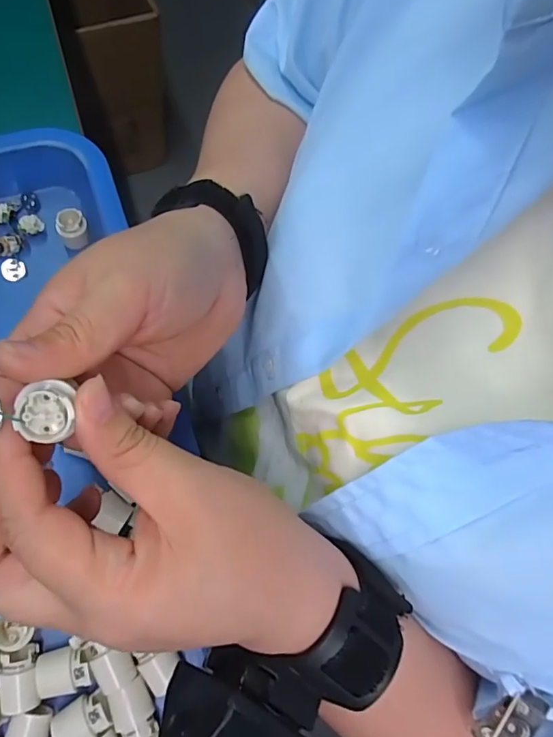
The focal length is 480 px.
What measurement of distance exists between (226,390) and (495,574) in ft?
0.58

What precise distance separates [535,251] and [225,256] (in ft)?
0.38

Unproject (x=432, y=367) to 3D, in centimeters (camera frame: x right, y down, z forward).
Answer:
(5.7, -0.1, 20.2)

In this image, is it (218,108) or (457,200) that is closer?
(457,200)

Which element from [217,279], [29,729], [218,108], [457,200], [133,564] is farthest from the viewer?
[218,108]

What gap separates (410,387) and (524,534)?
6.2cm

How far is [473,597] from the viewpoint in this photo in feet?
0.59

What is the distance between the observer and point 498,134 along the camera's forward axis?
0.16 meters

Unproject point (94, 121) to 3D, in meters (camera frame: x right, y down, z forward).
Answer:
(-0.433, -0.574, 1.032)

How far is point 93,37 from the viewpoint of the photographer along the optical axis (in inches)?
34.40

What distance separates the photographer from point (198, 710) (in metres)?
0.17

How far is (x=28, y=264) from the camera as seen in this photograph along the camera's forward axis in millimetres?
327

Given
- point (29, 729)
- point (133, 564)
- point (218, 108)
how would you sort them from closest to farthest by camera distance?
point (133, 564)
point (29, 729)
point (218, 108)

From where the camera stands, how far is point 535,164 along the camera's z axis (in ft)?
0.52

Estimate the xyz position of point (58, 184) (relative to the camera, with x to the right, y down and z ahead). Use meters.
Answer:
(-0.176, -0.147, 0.351)

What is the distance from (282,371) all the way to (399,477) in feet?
0.24

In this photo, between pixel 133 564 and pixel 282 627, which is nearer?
pixel 133 564

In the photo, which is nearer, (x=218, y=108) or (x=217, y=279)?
(x=217, y=279)

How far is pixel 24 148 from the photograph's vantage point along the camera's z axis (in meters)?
0.32

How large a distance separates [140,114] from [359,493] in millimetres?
1177

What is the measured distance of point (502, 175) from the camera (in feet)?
0.53

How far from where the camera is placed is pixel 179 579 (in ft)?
0.48

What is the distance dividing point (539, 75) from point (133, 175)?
1.25 m
